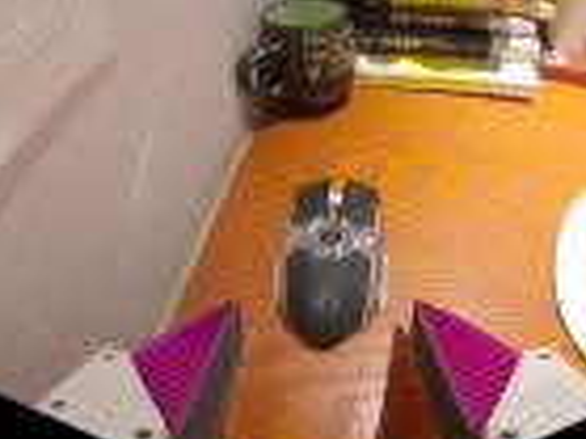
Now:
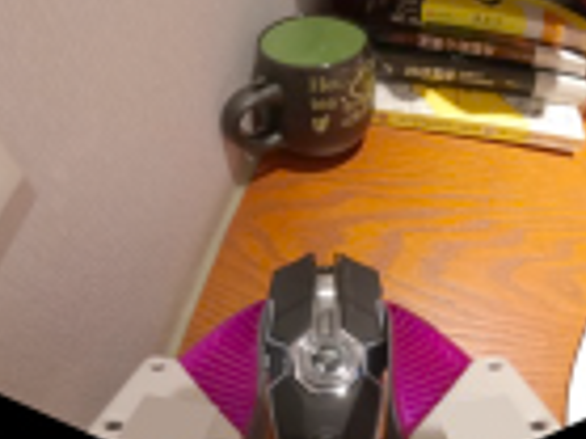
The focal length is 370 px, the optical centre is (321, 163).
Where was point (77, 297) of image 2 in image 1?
[128, 165]
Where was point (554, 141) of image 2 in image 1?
[512, 89]
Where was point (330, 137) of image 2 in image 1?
[322, 86]
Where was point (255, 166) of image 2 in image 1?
[260, 118]
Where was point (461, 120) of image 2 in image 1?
[430, 76]
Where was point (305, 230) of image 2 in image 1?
[305, 160]
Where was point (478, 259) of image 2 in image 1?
[452, 174]
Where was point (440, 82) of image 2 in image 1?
[410, 49]
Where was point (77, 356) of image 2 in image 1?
[119, 220]
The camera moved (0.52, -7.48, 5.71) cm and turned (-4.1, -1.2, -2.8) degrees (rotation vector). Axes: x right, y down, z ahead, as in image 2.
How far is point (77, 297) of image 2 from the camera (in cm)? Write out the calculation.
Same point in image 1: (128, 165)
Lens distortion: too large to triangulate
Estimated depth ≈ 12.5 cm
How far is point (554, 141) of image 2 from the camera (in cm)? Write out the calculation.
Same point in image 1: (512, 89)
Lens distortion: too large to triangulate
Estimated depth ≈ 29.4 cm
